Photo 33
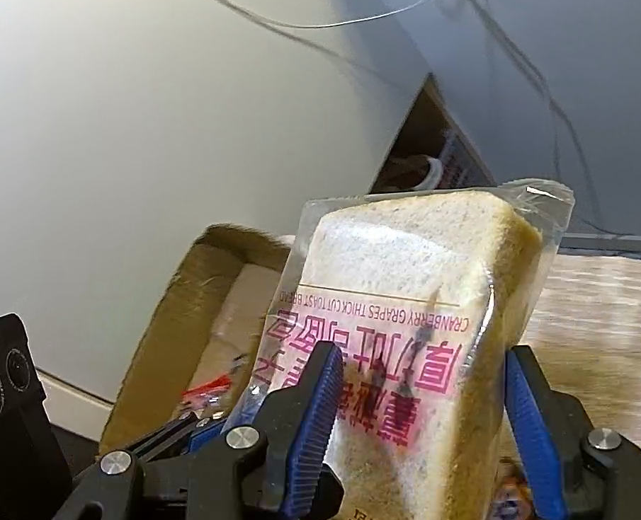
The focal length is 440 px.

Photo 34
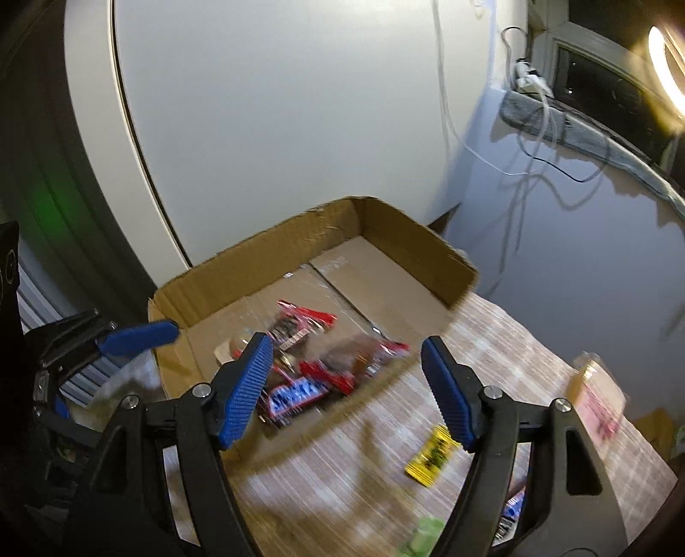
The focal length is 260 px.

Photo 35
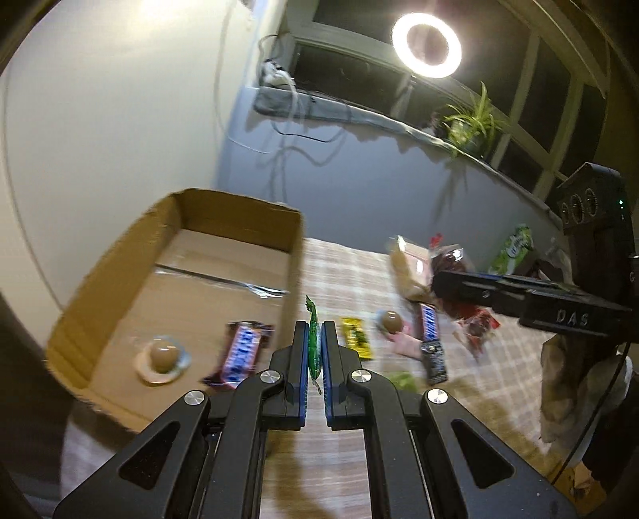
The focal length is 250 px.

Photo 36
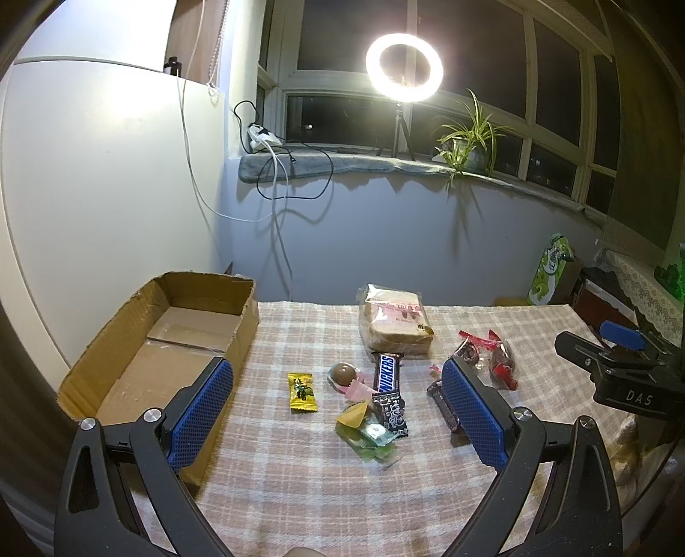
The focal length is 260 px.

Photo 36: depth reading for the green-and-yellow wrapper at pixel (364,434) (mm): 214
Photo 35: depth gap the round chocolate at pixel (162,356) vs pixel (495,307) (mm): 43
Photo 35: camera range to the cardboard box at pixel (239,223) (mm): 299
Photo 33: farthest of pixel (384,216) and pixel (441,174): pixel (441,174)
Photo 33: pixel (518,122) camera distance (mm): 644
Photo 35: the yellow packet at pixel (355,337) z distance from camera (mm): 234
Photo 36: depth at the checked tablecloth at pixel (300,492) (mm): 166
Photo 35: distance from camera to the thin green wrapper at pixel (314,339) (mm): 113
